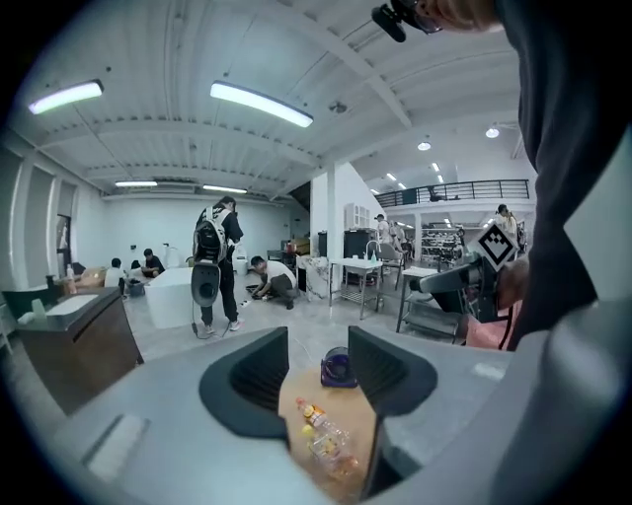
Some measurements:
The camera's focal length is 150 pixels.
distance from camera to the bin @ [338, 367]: 51.2cm.
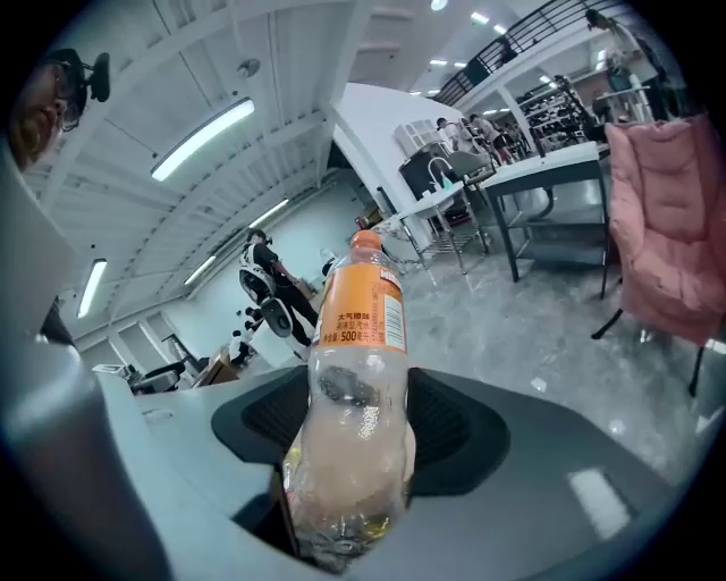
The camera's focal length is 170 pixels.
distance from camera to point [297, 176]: 348.0cm.
